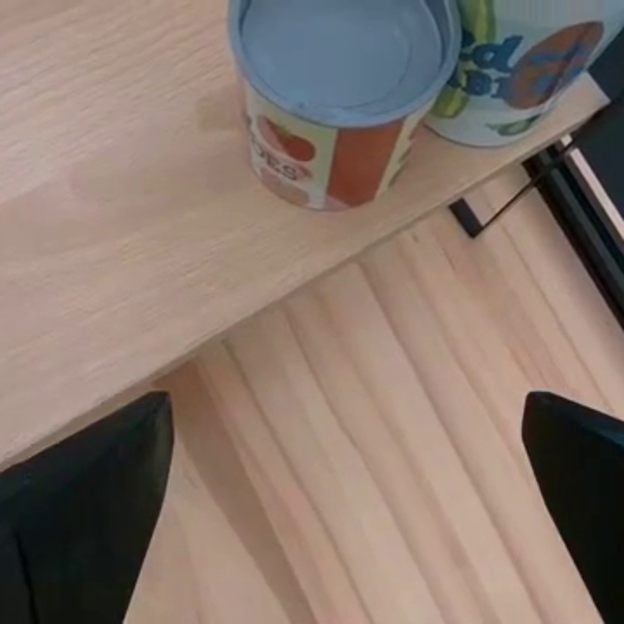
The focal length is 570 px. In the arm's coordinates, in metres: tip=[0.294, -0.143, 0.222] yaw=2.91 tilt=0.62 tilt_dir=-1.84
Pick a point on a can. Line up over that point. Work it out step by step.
Can: pixel (335, 104)
Where the gripper would land: (309, 447)
Gap right in the image ~ -0.001 m
Gap up in the image ~ 0.088 m
Image right, in the arm's axes = (cos(yaw), sin(yaw)) = (cos(2.91), sin(2.91)) = (-0.973, 0.230)
Image up, in the arm's axes = (-sin(yaw), cos(yaw)) = (-0.230, -0.973)
Move = gap right * image right + gap up * image up = -0.001 * (-0.973, 0.230) + 0.088 * (-0.230, -0.973) = (-0.019, -0.086) m
New position = tip + move = (0.294, -0.143) + (-0.019, -0.086) = (0.275, -0.229) m
Distance to move = sqrt((-0.019)**2 + (-0.086)**2) = 0.088 m
Lined up before the move (within 0.02 m)? 0.088 >= 0.02, so no
